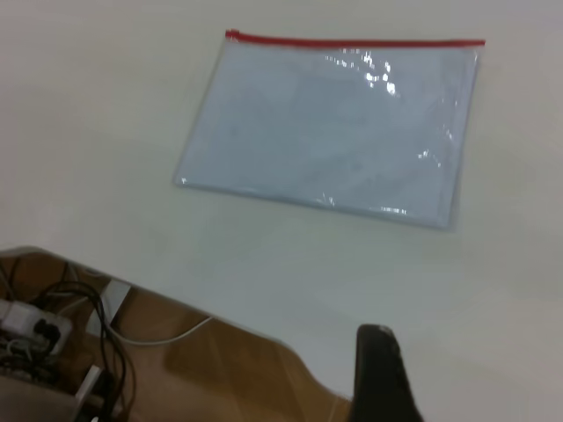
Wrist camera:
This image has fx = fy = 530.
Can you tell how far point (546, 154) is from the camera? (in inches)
22.4 inches.
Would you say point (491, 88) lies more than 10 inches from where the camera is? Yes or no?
Yes.
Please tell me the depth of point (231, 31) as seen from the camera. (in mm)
719 millimeters.
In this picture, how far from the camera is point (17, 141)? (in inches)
27.7 inches.
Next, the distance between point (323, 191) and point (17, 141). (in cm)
41.0 centimeters.
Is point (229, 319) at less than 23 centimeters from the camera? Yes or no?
No.
